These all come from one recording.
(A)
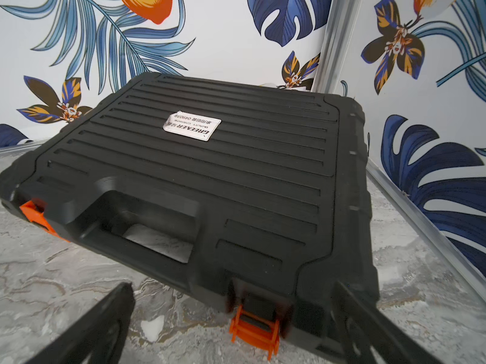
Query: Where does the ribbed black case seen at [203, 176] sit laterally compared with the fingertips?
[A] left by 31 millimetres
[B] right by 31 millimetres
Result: A
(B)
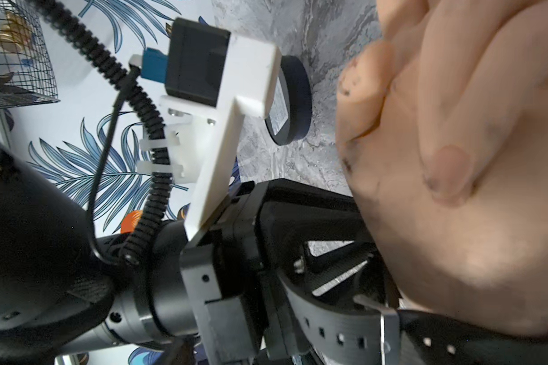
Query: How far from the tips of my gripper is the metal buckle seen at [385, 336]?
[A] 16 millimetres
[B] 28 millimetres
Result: B
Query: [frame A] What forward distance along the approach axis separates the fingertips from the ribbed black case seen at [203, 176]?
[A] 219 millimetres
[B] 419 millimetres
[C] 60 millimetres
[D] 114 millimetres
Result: D
